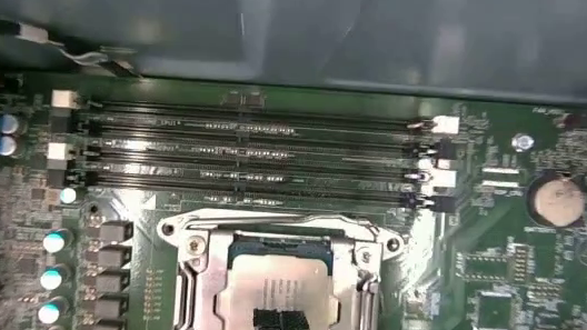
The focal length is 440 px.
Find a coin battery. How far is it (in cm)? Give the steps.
Pixel: (557, 200)
Edge pixels: (542, 184), (577, 219)
Size in pixels = √((577 - 542)² + (219 - 184)²) = 49 px
True size ≈ 2.0 cm
Depth = focal length · true size / size in pixels = 440 · 2.0 / 49 = 18.0 cm
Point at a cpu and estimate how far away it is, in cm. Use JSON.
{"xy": [274, 281], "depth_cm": 17.8}
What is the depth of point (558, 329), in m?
0.186
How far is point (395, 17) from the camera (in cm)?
10.5
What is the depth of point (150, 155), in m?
0.186
